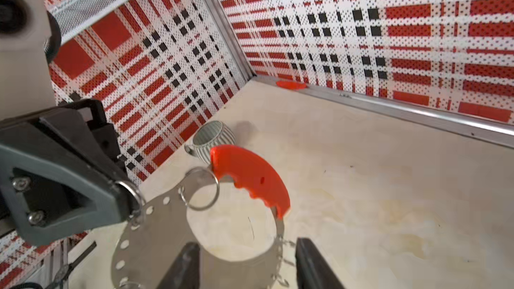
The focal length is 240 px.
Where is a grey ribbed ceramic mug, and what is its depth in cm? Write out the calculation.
Location: (222, 136)
Opposite edges: (192, 155), (228, 127)
Size in pixels = sqrt((228 - 192)^2 + (155 - 127)^2) = 46 px
Real size ≈ 11.0 cm
Depth = focal length * real size / size in pixels = 240 * 11.0 / 46 = 57.4 cm
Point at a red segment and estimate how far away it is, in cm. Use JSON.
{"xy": [486, 112], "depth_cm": 40.6}
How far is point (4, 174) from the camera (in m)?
0.122
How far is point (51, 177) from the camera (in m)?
0.118
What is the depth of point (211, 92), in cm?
83.7
